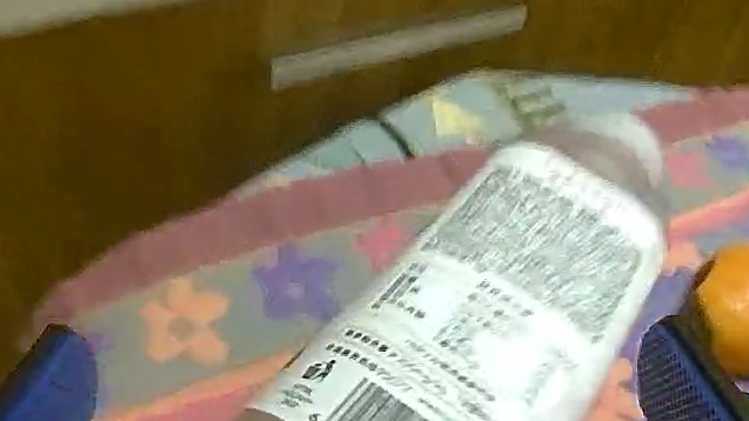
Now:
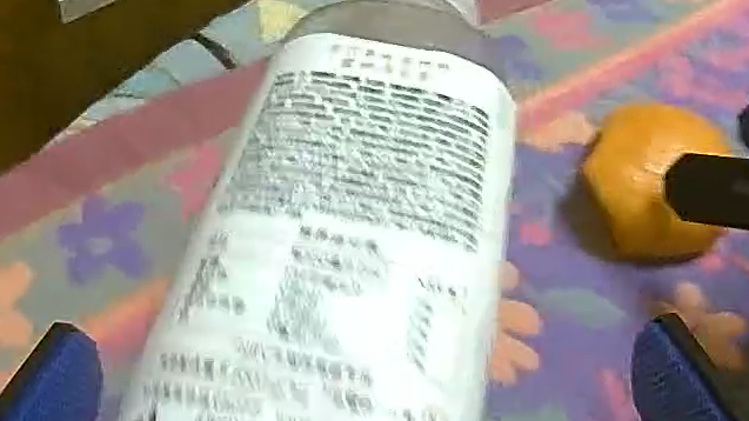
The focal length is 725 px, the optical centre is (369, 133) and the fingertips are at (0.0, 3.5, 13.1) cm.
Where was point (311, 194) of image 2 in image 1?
[497, 260]
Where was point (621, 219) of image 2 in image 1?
[719, 336]
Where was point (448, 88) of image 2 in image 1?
[621, 221]
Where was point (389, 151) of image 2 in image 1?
[563, 251]
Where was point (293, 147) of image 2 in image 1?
[494, 223]
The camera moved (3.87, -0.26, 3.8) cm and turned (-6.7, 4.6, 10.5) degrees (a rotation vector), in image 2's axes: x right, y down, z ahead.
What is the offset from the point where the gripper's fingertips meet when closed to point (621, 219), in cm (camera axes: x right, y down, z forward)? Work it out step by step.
In image 1: (719, 336)
Lens distortion: too large to triangulate
Estimated depth ≈ 19.4 cm
Right of the camera ≈ 7.1 cm
Down from the camera ≈ 2.4 cm
From the fingertips = (right, down, depth) - fingertips = (7.1, 2.4, 19.4) - (0.0, 3.5, 13.1) = (7.1, -1.1, 6.3) cm
If I closed now, would that point be between the fingertips? no
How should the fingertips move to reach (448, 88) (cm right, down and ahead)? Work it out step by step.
In image 1: (621, 221)
Lens distortion: too large to triangulate
Estimated depth ≈ 15.5 cm
Right of the camera = (x - centre x) × depth / focal length = (448 - 369) × 15.5 / 725 = 1.7 cm
Down from the camera = (y - centre y) × depth / focal length = (88 - 133) × 15.5 / 725 = -1.0 cm
From the fingertips = (right, down, depth) - fingertips = (1.7, -1.0, 15.5) - (0.0, 3.5, 13.1) = (1.7, -4.5, 2.4) cm
If I closed now, would that point be between the fingertips? no
